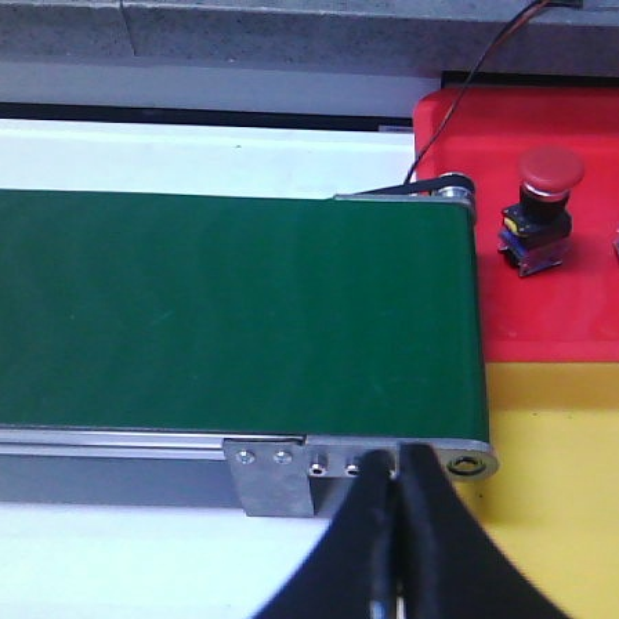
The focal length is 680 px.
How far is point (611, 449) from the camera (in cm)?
35.2
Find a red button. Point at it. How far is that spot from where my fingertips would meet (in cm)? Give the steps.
Where the fingertips would meet: at (409, 502), depth ≈ 11.7 cm
Red button: at (551, 169), depth ≈ 38.1 cm
Ahead = object depth - fingertip depth = 38.1 - 11.7 = 26.4 cm
Right of the fingertips ≈ 8.6 cm
Down from the fingertips ≈ -11.4 cm
Total distance = √(ahead² + right² + down²) = √(26.4² + 8.6² + (-11.4)²) = 30.0 cm
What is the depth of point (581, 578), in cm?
31.0
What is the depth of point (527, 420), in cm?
36.3
